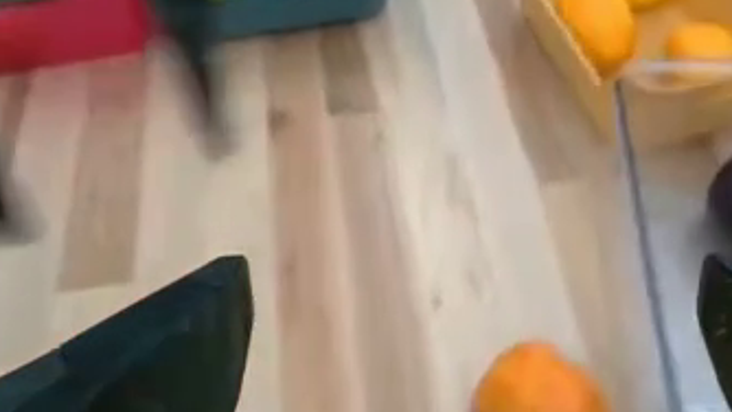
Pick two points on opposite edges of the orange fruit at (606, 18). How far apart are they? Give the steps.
Actual size ≈ 4.5 cm
Opposite edges: (574, 39), (628, 5)
Apparent size = √((628 − 574)² + (39 − 5)²) = 64 px
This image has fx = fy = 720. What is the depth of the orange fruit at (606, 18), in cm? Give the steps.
Distance from the camera = focal length × actual size / apparent size = 720 × 4.5 / 64 = 50.6 cm
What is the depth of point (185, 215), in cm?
46.7
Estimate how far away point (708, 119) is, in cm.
47.2
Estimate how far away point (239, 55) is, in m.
0.558
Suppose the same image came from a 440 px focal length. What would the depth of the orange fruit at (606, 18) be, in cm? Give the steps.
Distance from the camera = focal length × actual size / apparent size = 440 × 4.5 / 64 = 30.9 cm
